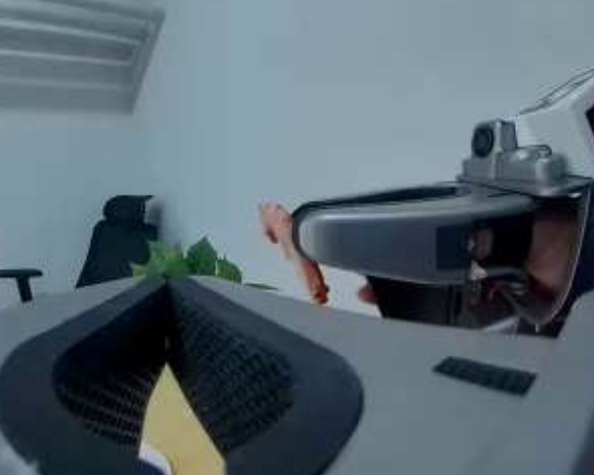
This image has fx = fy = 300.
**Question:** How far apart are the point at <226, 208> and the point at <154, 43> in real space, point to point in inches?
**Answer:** Around 40.0 inches, point to point.

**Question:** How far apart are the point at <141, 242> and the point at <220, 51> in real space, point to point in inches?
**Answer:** Around 37.9 inches, point to point.

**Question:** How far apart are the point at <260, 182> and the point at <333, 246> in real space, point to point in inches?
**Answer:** Around 37.0 inches, point to point.

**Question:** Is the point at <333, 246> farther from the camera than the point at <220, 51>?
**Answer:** No.

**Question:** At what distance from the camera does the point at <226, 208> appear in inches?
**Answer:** I'd say 46.5 inches.

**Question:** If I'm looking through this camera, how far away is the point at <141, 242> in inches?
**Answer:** Roughly 53.3 inches.

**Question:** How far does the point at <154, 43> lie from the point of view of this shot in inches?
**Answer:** It's about 49.5 inches away.

